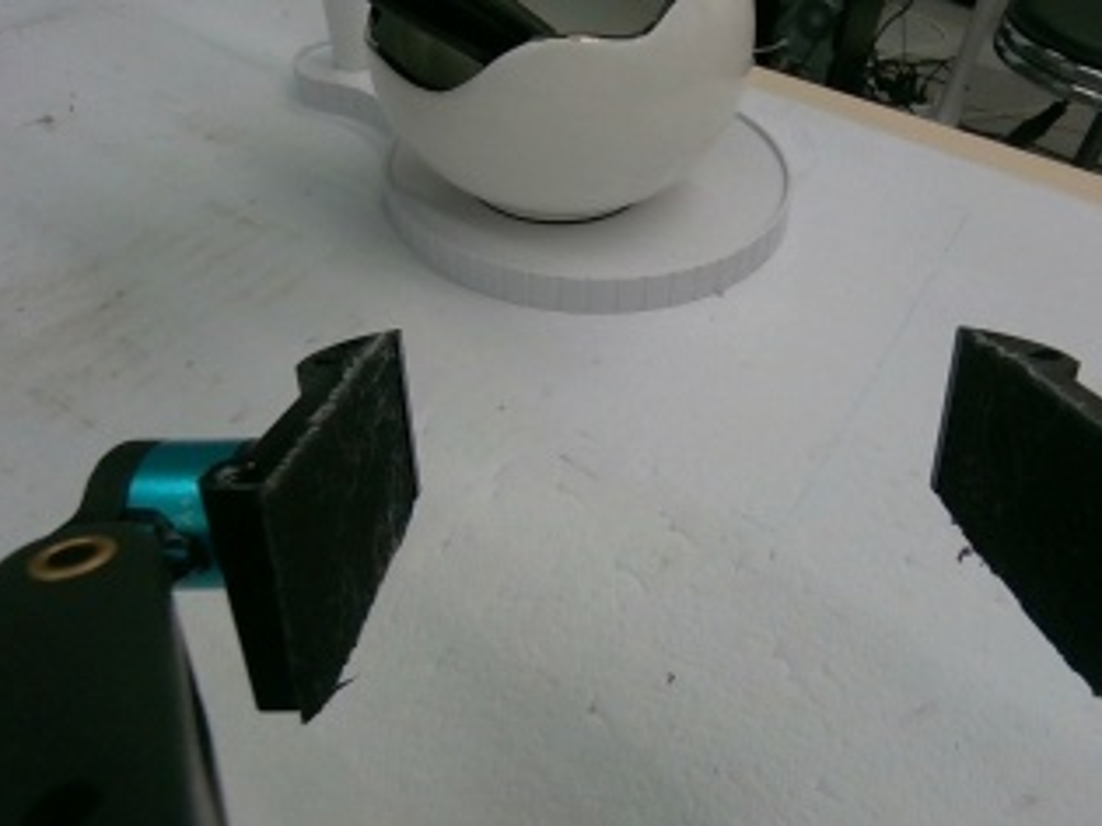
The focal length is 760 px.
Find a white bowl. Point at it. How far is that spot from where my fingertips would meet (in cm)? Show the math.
Where the fingertips would meet: at (675, 463), depth ≈ 11.2 cm
White bowl: at (585, 117), depth ≈ 22.7 cm
Forward = object depth - fingertip depth = 22.7 - 11.2 = 11.5 cm
Right of the fingertips ≈ -1.8 cm
Down from the fingertips ≈ -9.7 cm
Straight-line distance = √(forward² + right² + down²) = √(11.5² + (-1.8)² + (-9.7)²) = 15.2 cm
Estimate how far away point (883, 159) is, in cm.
35.5
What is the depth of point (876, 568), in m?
0.201
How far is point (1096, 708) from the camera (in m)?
0.177
